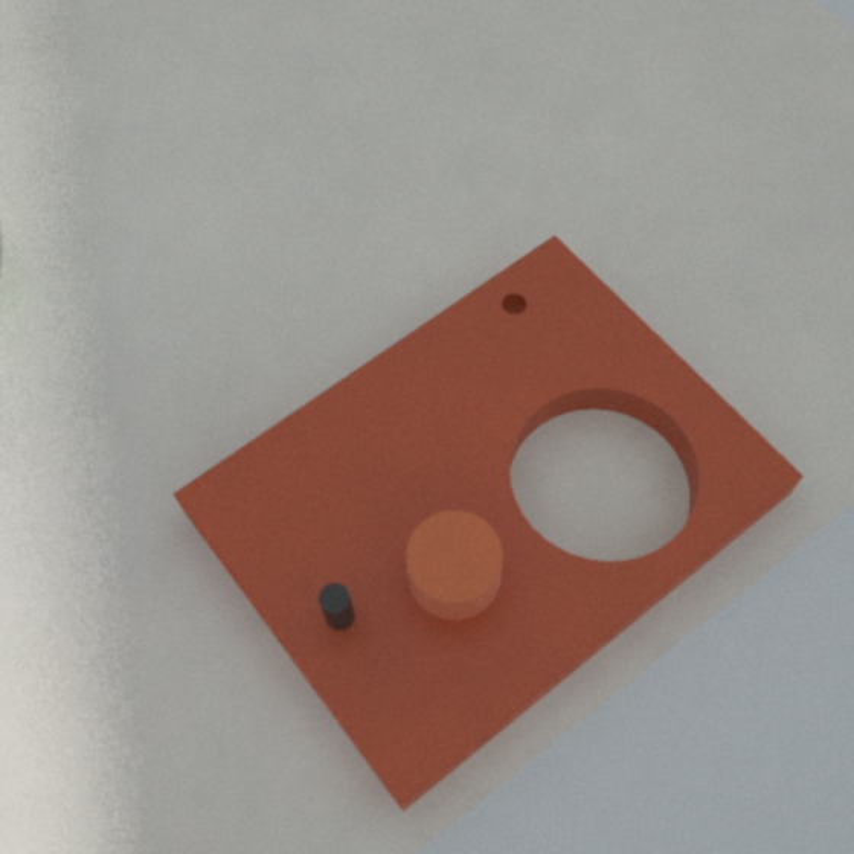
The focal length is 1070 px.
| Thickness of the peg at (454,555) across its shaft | 0.8 inches |
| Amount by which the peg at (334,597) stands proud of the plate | 0.6 inches |
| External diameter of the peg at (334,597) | 0.3 inches |
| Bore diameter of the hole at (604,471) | 1.8 inches |
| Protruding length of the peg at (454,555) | 0.5 inches |
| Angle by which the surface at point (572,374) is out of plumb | 90° |
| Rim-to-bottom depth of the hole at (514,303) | 0.2 inches |
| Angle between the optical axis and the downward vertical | 26° |
